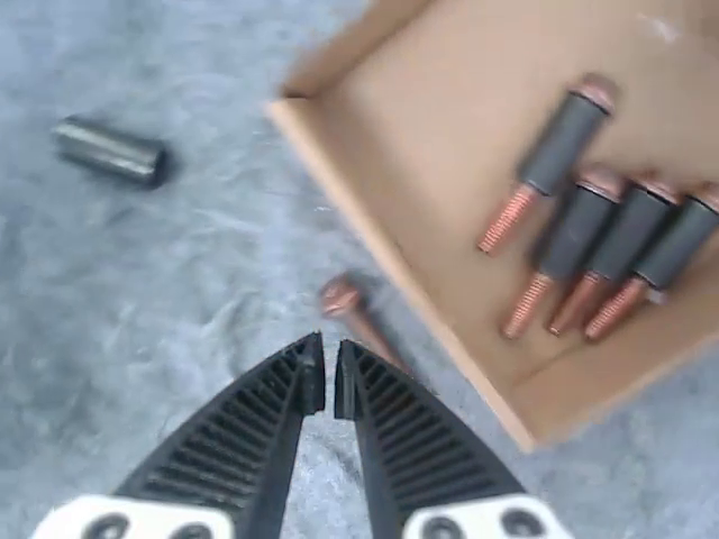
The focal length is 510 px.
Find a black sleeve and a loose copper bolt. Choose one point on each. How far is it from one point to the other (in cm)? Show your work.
Black sleeve: at (112, 152), depth ≈ 20.0 cm
Loose copper bolt: at (345, 307), depth ≈ 21.3 cm
Offset in the image plane ≈ 11.0 cm
Depth offset = 21.3 - 20.0 = 1.3 cm
Straight-line distance = sqrt(offset in the image plane^2 + depth offset^2) = sqrt(11.0^2 + 1.3^2) = 11.1 cm
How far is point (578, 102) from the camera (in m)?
0.195
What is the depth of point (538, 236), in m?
0.214
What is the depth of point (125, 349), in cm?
22.3
